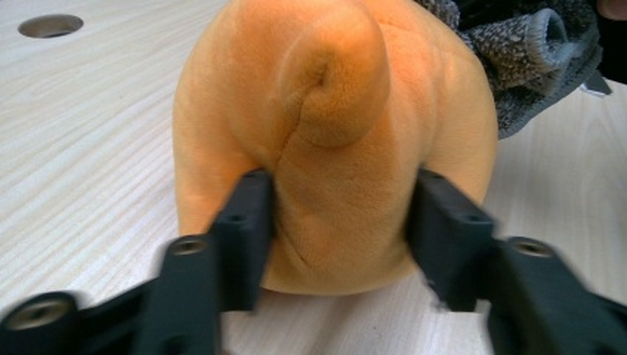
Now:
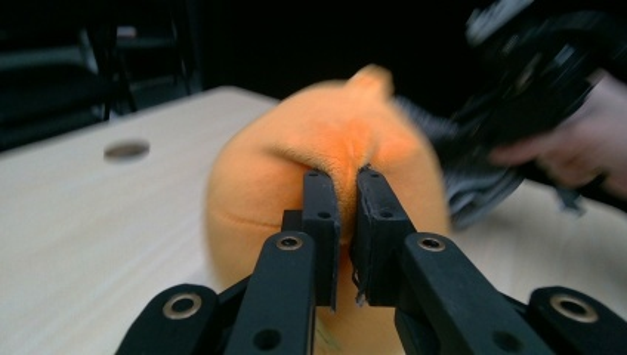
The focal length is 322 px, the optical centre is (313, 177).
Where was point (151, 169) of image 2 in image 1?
[87, 47]
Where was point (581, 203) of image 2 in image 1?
[608, 83]
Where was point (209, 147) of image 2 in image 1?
[162, 21]
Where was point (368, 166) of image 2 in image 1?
moved
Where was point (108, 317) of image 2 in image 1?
[37, 220]
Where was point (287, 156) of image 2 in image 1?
moved
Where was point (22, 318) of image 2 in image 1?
out of view
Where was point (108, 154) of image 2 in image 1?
[25, 29]
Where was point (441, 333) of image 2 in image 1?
on the gripper
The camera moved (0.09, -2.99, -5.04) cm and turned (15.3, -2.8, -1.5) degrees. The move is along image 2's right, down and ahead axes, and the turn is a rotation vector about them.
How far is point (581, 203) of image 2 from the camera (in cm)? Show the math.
Match in image 1: (608, 83)
Lens distortion: small
Corrected for the turn = (608, 83) rotated by (-15.3, 2.8, 1.5) degrees = (627, 177)
Disparity in x = 627 - 581 = 46 px
Pixels from centre = 627 - 313 = 314 px
Depth = (focal length * move right - pixels from centre * move ahead) / disparity = (322 * 0.09 - 314 * (-5.04)) / 46 = (28.98 - (-1582.56)) / 46 = 1611.54 / 46 = 35.0 cm
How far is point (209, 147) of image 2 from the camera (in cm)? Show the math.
Match in image 1: (162, 21)
Lens distortion: small
Corrected for the turn = (162, 21) rotated by (-15.3, 2.8, 1.5) degrees = (195, 116)
Disparity in y = 116 - 147 = -31 px
Pixels from centre = 116 - 177 = -61 px
Depth = (focal length * move down - pixels from centre * move ahead) / disparity = (322 * (-2.99) - (-61) * (-5.04)) / (-31) = (-962.78 - 307.44) / (-31) = -1270.22 / (-31) = 41.0 cm
